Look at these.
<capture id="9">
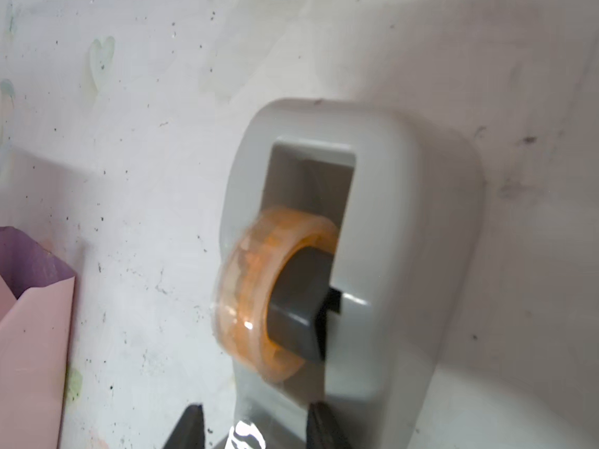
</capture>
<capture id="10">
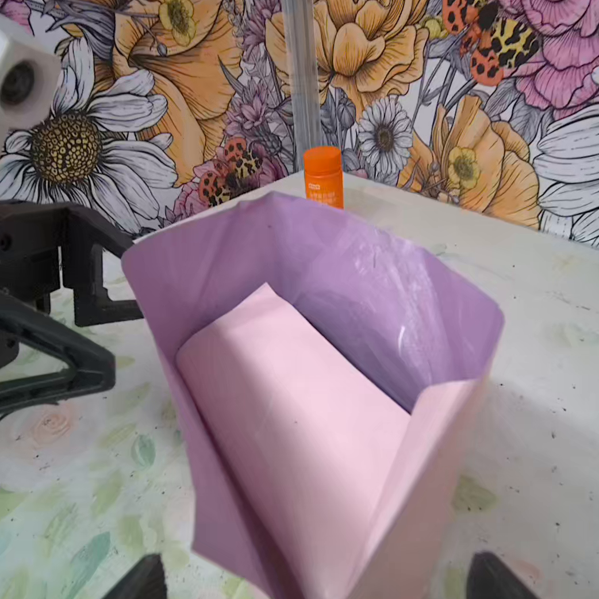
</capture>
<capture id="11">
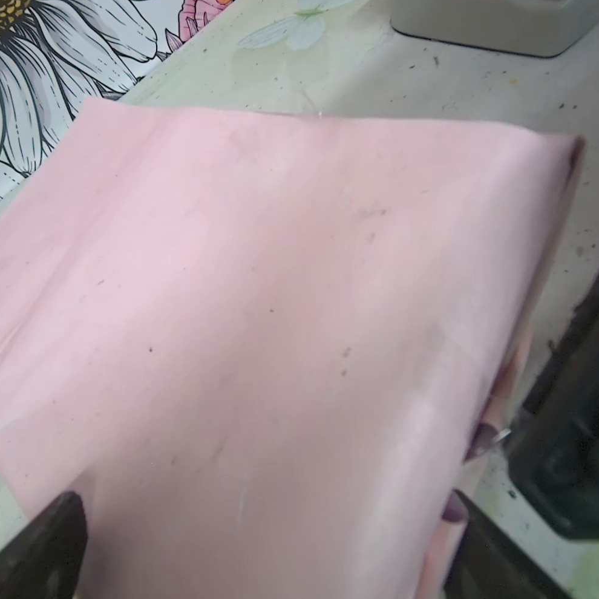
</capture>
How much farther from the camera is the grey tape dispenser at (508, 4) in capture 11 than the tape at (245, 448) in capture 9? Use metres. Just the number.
0.110

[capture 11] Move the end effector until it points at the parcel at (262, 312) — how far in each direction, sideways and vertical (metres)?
0.001 to the right, 0.034 up

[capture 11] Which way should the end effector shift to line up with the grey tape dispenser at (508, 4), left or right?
right

